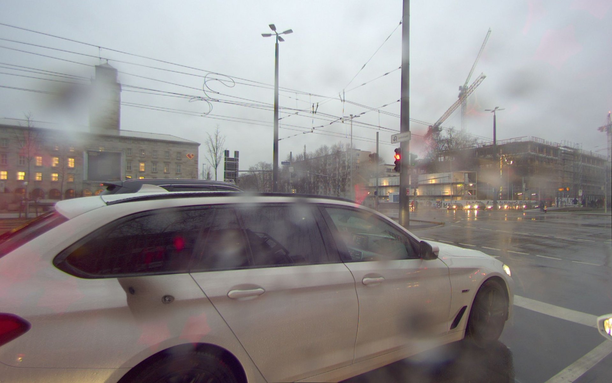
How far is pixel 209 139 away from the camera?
71.4 feet

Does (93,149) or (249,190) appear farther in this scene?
(93,149)

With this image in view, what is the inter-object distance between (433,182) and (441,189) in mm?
2980

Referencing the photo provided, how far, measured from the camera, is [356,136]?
15283 millimetres

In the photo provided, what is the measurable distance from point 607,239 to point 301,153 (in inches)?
679

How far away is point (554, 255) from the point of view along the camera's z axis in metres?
7.72

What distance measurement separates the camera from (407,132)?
14363 millimetres

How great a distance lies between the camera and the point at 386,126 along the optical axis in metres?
15.0

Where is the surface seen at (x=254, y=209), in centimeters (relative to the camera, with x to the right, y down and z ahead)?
(-38, 11, 220)

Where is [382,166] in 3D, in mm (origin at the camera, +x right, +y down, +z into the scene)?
(3596, -1250, 15136)

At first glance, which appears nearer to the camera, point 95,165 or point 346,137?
point 346,137

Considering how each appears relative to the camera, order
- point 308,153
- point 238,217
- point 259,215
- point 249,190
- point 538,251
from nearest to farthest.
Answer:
point 238,217 < point 259,215 < point 249,190 < point 538,251 < point 308,153

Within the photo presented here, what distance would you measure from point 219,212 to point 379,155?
13.9m

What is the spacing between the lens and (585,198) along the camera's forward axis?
61725mm

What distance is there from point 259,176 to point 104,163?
176 ft

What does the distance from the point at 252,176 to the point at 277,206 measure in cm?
28

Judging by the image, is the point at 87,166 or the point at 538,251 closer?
the point at 538,251

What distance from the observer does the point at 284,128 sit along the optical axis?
75.8 ft

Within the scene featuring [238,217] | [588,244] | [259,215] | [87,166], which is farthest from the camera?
[87,166]

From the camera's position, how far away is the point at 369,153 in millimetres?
15317

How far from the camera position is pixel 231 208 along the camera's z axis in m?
2.09

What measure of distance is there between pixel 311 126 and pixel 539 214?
32498mm

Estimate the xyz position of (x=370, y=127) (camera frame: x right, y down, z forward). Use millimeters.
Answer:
(2974, -3060, 15050)
